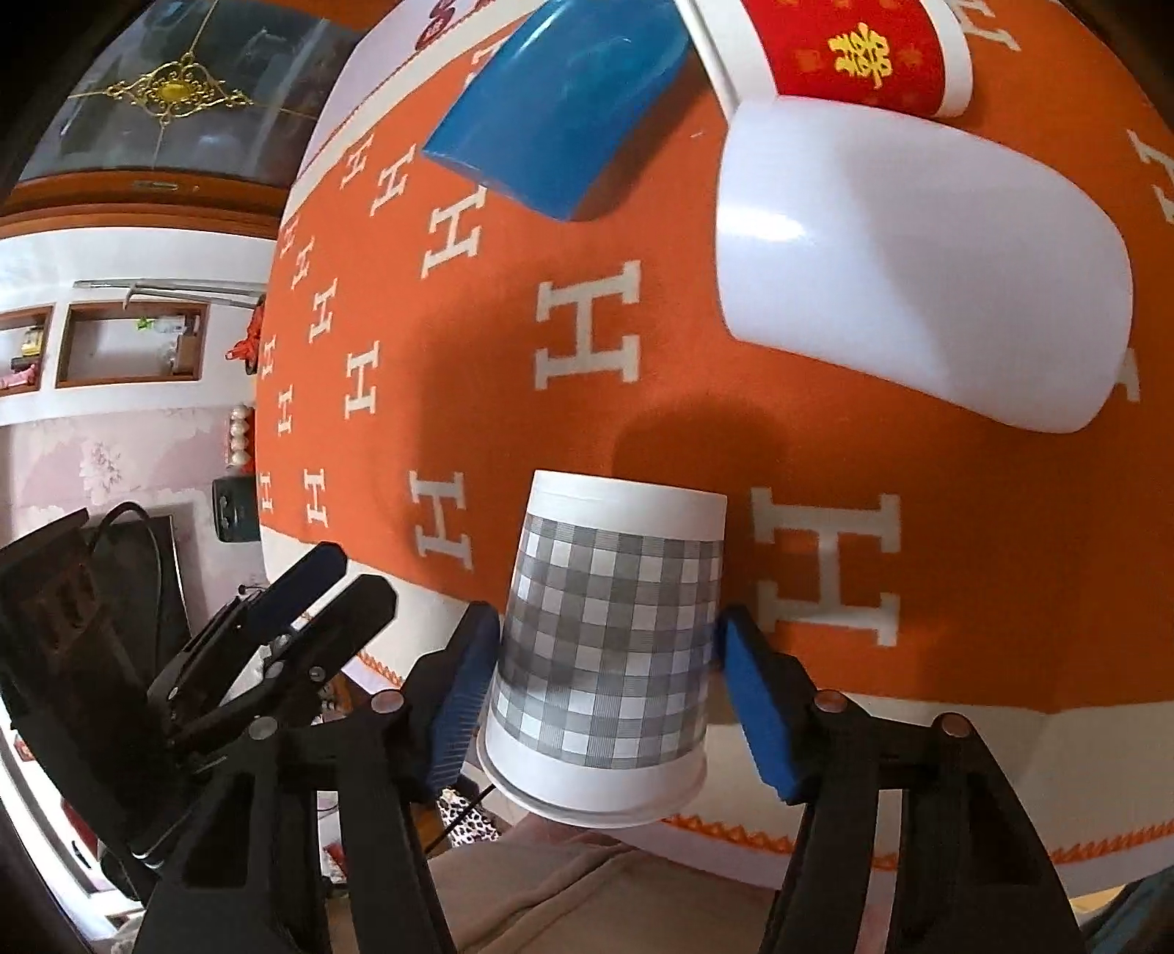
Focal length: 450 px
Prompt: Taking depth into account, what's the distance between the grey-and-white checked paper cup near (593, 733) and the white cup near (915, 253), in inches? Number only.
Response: 4.8

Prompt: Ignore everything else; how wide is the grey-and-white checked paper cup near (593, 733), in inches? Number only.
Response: 2.1

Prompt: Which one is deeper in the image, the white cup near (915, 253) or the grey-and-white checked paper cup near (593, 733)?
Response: grey-and-white checked paper cup

